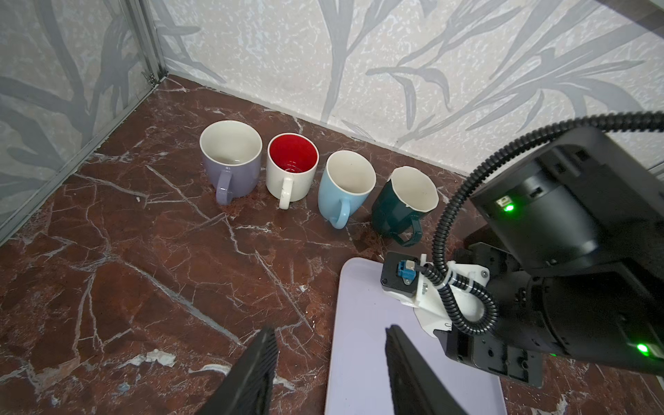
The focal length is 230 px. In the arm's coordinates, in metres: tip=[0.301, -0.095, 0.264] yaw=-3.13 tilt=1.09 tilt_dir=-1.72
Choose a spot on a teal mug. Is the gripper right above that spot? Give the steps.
Teal mug: pixel (402, 208)
Spot straight below the gripper: (268, 368)
Gap right in the picture: about 0.163 m
Gap up in the picture: about 0.188 m
Picture right, in the arm's axes = (cos(yaw), sin(yaw)) = (cos(-3.13), sin(-3.13)) = (-1.000, -0.012)
Picture up, in the arm's axes = (-sin(yaw), cos(yaw)) = (0.012, -1.000)
Move = gap right * picture right + gap up * picture up = 0.163 * (-1.000, -0.012) + 0.188 * (0.012, -1.000) = (-0.161, -0.190) m
New position = tip + move = (0.301, -0.095) + (-0.161, -0.190) = (0.140, -0.285) m
Length of the move = sqrt((-0.161)^2 + (-0.190)^2) = 0.249 m
Lined up (within 0.02 m)? 0.249 >= 0.02, so no
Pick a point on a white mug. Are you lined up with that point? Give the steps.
White mug: pixel (294, 156)
Spot straight below the gripper: (268, 368)
Gap right in the picture: about -0.001 m
Gap up in the picture: about 0.304 m
Picture right, in the arm's axes = (cos(yaw), sin(yaw)) = (cos(-3.13), sin(-3.13)) = (-1.000, -0.012)
Picture up, in the arm's axes = (-sin(yaw), cos(yaw)) = (0.012, -1.000)
Move = gap right * picture right + gap up * picture up = -0.001 * (-1.000, -0.012) + 0.304 * (0.012, -1.000) = (0.005, -0.304) m
New position = tip + move = (0.301, -0.095) + (0.005, -0.304) = (0.306, -0.399) m
Length of the move = sqrt(0.005^2 + (-0.304)^2) = 0.304 m
Lined up (within 0.02 m)? 0.304 >= 0.02, so no
